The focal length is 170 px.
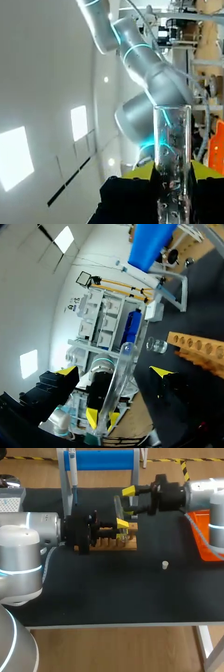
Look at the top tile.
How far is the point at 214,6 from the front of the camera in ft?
7.538

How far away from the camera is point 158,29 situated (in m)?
4.846

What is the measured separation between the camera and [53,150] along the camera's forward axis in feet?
8.265

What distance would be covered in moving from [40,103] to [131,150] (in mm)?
4010

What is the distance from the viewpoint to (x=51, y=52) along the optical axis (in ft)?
7.806

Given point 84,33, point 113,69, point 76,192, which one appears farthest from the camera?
point 113,69

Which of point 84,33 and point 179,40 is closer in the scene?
point 84,33

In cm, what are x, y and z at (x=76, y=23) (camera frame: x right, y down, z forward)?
(-80.9, -162.2, 291.2)

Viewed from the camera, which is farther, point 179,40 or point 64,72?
point 179,40

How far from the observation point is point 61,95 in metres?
2.769

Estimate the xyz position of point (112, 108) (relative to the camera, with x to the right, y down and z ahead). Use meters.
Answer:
(0.024, -0.096, 5.251)

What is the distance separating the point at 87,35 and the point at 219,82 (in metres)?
2.877

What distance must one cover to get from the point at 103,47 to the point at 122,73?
15.853 feet

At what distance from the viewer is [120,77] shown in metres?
5.323

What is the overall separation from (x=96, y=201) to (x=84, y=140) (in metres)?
1.574

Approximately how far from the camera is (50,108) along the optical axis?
2495mm

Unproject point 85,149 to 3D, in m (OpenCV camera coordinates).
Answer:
(-0.601, 0.794, 3.602)

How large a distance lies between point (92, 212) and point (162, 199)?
13.295 ft

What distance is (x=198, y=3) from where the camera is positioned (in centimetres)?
356.1

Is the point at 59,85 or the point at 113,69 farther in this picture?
the point at 113,69

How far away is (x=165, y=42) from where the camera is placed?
15.229ft

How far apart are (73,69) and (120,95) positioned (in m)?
2.543

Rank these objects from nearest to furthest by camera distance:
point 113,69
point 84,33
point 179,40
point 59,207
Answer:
1. point 59,207
2. point 84,33
3. point 179,40
4. point 113,69
